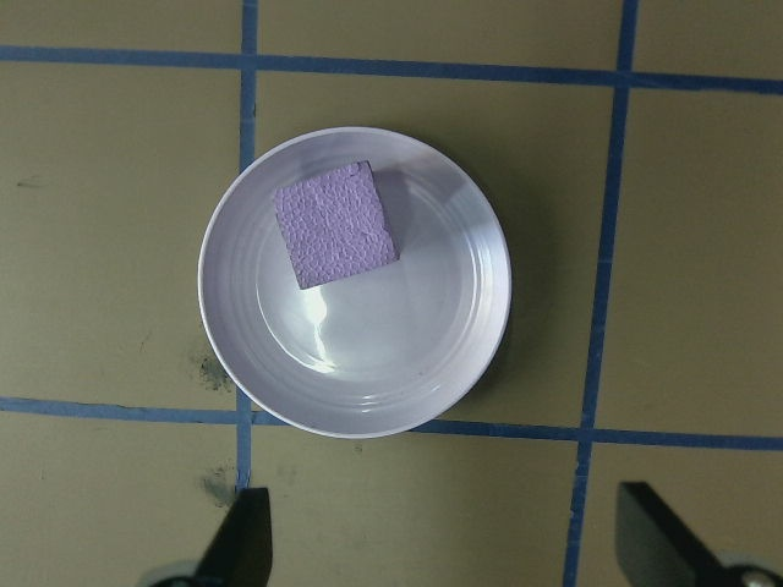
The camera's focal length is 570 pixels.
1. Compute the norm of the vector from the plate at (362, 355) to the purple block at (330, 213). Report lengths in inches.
4.2 inches.
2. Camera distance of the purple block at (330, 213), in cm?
33.4 centimeters.
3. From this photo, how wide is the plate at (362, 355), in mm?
197 millimeters.
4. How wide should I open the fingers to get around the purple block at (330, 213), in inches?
2.4 inches.
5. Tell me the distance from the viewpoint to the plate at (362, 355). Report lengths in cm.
38.8 centimeters.
